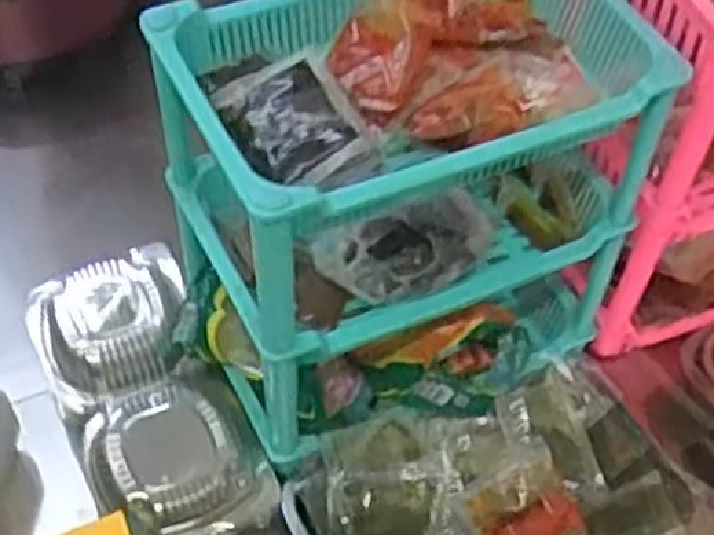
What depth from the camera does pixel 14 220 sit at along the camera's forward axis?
46.68 inches

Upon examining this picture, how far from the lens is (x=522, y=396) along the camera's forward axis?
33.15 inches

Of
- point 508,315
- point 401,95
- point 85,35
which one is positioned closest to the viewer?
point 401,95

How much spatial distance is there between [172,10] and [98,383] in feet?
0.99

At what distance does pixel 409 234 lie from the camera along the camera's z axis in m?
0.78

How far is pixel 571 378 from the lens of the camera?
863 millimetres

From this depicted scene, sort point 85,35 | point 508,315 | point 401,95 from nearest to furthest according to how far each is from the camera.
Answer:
point 401,95 → point 508,315 → point 85,35

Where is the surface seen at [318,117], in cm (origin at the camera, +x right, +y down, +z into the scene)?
(-2.3, -9.0, 64.7)

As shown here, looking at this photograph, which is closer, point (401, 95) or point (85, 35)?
point (401, 95)

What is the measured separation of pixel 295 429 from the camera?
0.78 metres

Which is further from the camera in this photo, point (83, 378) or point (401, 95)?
point (83, 378)

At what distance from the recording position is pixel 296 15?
734 millimetres

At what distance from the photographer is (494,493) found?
2.633 feet

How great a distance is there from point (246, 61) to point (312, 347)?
0.20 m

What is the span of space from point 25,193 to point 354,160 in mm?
664

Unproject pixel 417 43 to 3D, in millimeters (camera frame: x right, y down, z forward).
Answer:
(40, -145, 697)

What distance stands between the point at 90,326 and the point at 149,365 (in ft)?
0.18

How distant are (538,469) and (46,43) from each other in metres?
0.68

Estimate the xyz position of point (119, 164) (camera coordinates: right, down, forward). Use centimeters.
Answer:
(-26.7, -11.3, 118.8)

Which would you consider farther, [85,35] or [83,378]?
[85,35]

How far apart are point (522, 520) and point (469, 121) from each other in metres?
0.32

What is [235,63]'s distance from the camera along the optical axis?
71.3 cm

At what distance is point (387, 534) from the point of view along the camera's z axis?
2.545 ft
